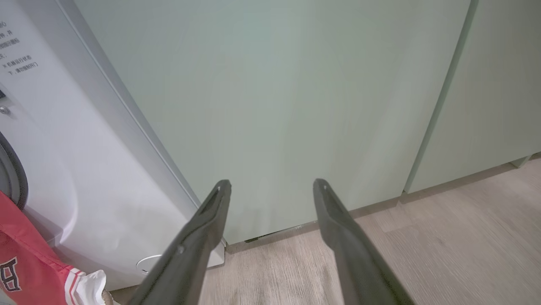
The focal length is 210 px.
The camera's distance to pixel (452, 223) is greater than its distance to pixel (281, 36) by 29.4 centimetres.
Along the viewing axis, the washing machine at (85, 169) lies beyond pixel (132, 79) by 4.2 centimetres.
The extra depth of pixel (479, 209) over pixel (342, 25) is 29.9 centimetres.
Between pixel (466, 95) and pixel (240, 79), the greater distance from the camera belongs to pixel (466, 95).
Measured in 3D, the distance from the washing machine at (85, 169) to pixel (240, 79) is 23.1 centimetres.
